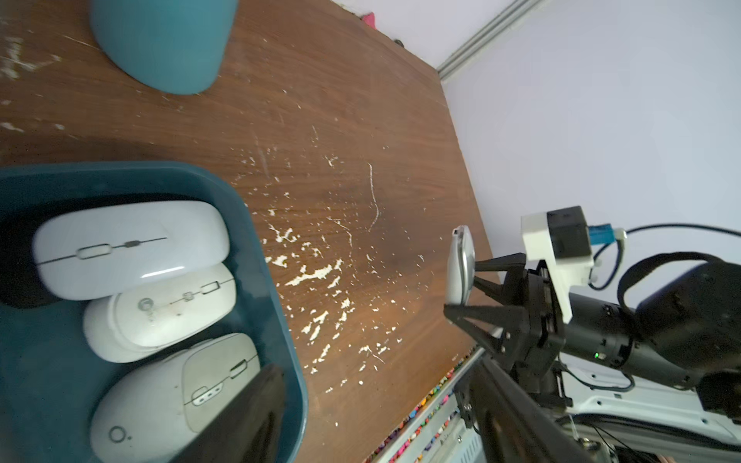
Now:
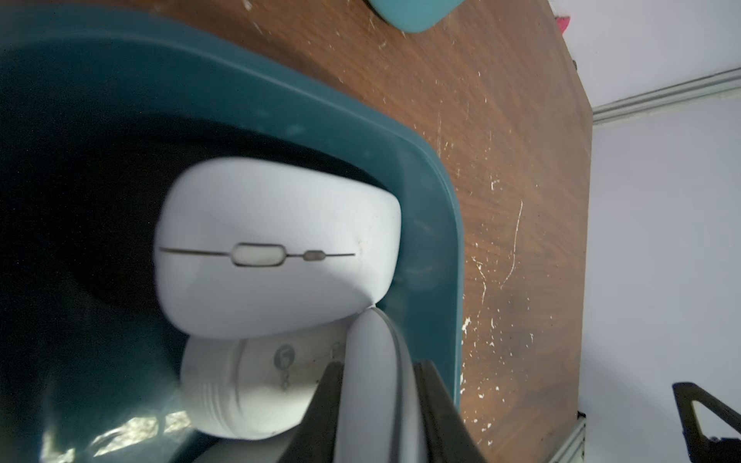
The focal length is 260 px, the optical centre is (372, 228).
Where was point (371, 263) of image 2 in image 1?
[185, 240]
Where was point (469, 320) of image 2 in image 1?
[341, 260]
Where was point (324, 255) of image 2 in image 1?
[140, 242]
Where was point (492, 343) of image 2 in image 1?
[374, 271]
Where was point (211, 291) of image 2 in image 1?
[68, 273]
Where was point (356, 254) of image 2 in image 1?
[167, 237]
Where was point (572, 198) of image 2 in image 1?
[434, 143]
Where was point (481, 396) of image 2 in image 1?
[375, 310]
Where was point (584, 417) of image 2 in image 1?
hidden
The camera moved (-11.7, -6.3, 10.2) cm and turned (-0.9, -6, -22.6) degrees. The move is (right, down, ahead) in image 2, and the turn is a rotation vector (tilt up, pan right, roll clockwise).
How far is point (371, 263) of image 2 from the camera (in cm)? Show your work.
Same point in image 1: (185, 240)
Lens distortion: small
Without the rotation = (185, 240) rotated by (0.9, 6, 22.6) degrees = (232, 172)
Parallax in x = 232 - 371 = -139 px
Pixels from centre = 232 - 372 = -140 px
Depth = (focal length * move right - pixels from centre * move ahead) / parallax = (260 * (-11.7) - (-140) * 10.2) / (-139) = (-3042 - (-1428)) / (-139) = -1614 / (-139) = 11.6 cm
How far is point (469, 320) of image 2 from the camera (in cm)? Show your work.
Same point in image 1: (341, 260)
Lens distortion: small
Without the rotation = (341, 260) rotated by (0.9, 6, 22.6) degrees = (359, 247)
Parallax in x = 359 - 469 = -110 px
Pixels from centre = 359 - 372 = -13 px
Depth = (focal length * move right - pixels from centre * move ahead) / parallax = (260 * (-11.7) - (-13) * 10.2) / (-110) = (-3042 - (-132.6)) / (-110) = -2909.4 / (-110) = 26.4 cm
